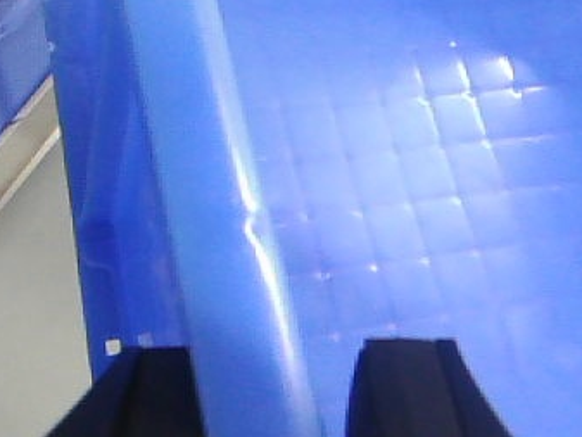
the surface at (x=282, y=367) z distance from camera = 0.104 meters
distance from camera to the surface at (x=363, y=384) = 0.101 meters
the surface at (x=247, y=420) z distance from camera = 0.098 meters
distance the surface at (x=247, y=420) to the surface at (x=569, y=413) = 0.231 meters
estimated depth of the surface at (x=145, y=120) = 0.105 meters
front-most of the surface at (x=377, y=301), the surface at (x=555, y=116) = The surface at (x=377, y=301)
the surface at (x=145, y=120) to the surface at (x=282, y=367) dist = 0.035 meters
